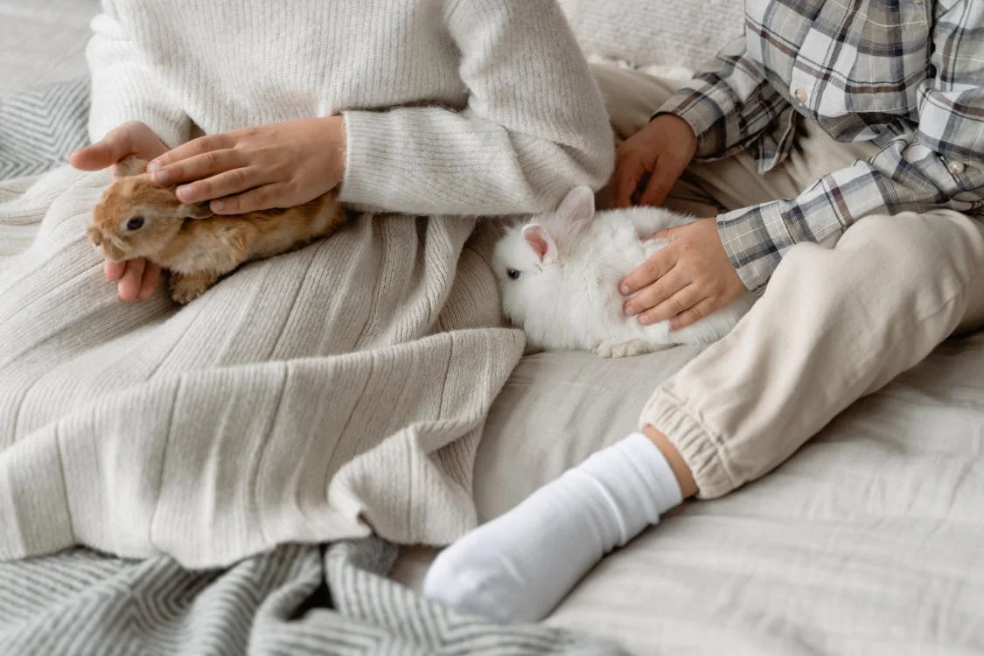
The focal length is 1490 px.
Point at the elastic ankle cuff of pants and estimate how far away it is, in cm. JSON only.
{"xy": [690, 443], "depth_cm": 110.4}
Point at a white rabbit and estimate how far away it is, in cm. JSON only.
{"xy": [589, 277], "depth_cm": 126.1}
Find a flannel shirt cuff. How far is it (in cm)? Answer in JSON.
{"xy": [755, 242], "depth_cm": 125.2}
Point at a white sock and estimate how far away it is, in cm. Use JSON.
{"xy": [556, 535], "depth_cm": 105.7}
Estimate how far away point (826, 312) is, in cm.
113.5
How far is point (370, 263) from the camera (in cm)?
121.7
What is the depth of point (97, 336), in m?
1.16
